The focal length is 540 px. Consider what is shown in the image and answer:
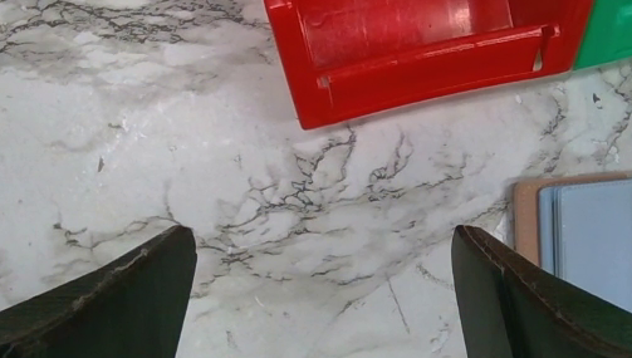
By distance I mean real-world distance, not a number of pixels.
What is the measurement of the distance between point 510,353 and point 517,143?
0.591 feet

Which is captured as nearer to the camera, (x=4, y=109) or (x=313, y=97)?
(x=313, y=97)

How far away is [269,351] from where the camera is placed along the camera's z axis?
0.269m

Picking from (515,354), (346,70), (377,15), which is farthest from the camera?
(377,15)

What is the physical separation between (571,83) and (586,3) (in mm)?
70

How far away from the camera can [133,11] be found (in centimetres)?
25.7

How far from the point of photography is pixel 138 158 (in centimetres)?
26.2

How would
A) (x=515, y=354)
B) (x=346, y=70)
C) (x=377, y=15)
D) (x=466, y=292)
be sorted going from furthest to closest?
(x=377, y=15)
(x=346, y=70)
(x=466, y=292)
(x=515, y=354)

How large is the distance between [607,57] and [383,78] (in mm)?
96

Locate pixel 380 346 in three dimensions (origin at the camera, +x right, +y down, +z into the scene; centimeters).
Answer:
(3.2, 8.2, 26.8)

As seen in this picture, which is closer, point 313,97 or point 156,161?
point 313,97

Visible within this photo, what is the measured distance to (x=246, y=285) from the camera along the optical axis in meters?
0.266

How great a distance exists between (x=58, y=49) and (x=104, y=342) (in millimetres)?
204

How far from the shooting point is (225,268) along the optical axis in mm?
266

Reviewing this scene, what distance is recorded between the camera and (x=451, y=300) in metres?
0.266

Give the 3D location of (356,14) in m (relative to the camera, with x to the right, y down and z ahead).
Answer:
(0.019, -0.077, 0.253)

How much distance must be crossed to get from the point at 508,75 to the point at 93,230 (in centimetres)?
20.2

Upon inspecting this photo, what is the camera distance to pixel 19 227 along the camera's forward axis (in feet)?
0.871

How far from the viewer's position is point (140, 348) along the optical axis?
0.110 metres

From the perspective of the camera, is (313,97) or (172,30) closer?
(313,97)

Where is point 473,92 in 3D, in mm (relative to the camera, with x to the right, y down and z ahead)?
(76, -42, 258)

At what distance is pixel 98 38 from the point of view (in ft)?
0.847

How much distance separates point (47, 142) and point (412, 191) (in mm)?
174
